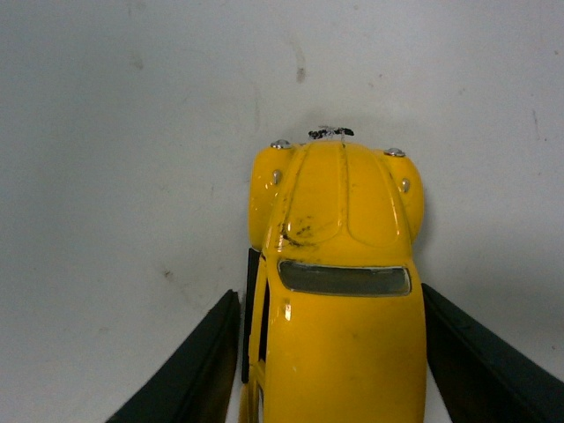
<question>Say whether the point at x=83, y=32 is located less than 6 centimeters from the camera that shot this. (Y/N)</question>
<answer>N.</answer>
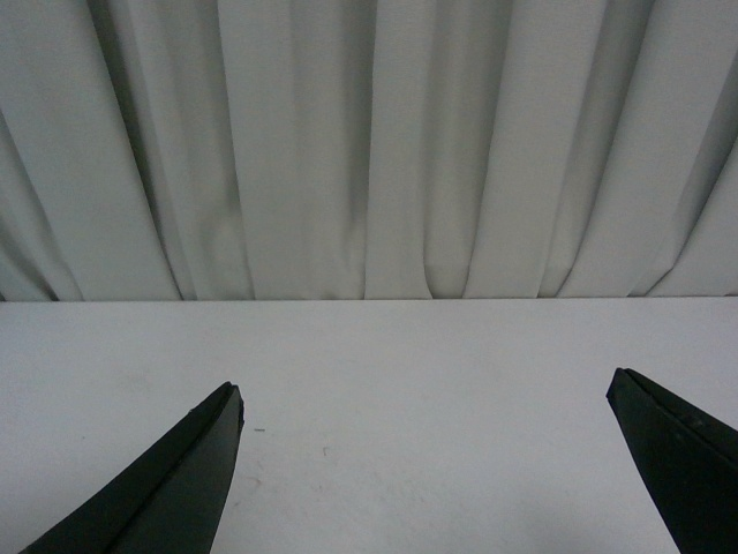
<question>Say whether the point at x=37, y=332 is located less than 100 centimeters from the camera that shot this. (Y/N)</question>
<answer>Y.</answer>
